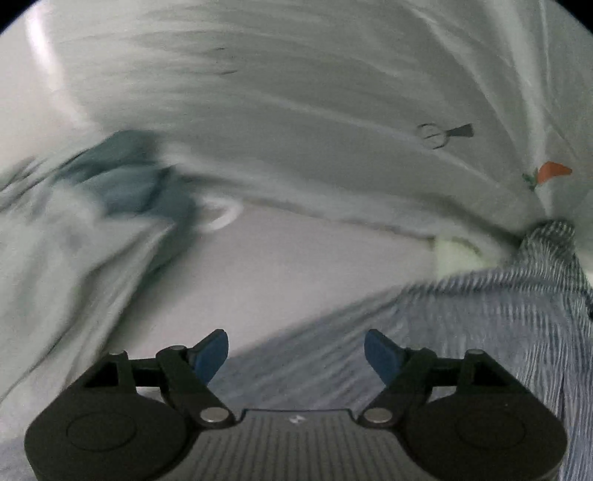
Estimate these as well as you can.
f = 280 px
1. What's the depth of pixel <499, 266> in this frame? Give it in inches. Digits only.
10.1
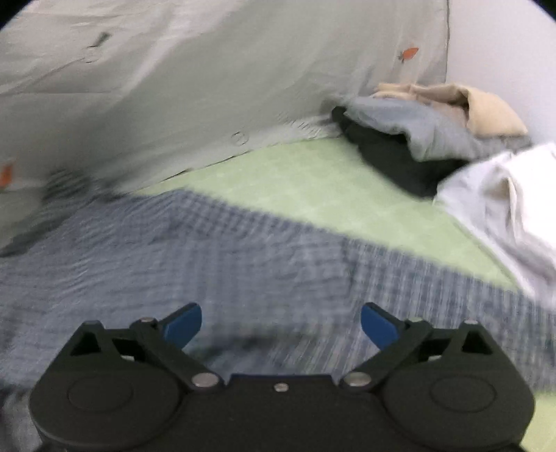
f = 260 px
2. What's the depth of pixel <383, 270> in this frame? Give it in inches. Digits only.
8.9
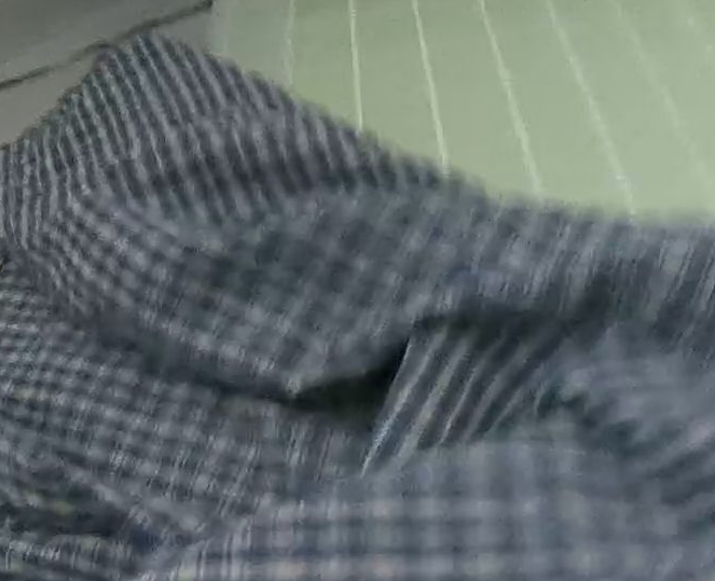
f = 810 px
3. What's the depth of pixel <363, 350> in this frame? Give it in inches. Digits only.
11.0
